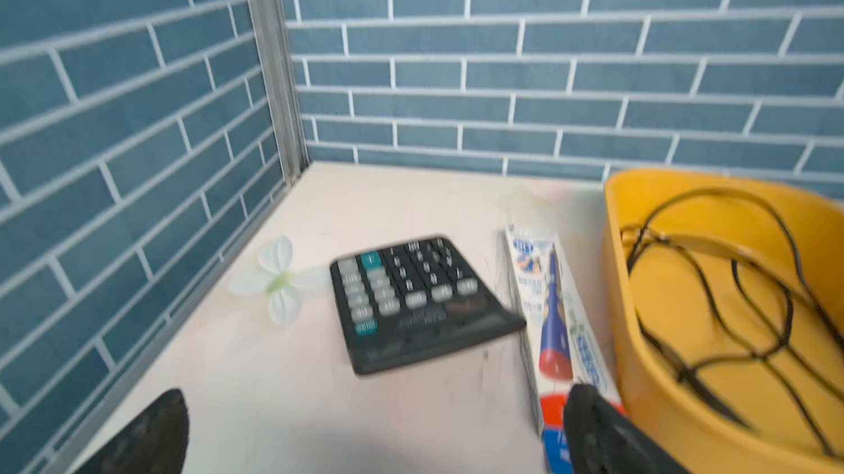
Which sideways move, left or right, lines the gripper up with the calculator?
right
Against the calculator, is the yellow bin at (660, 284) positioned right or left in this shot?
right
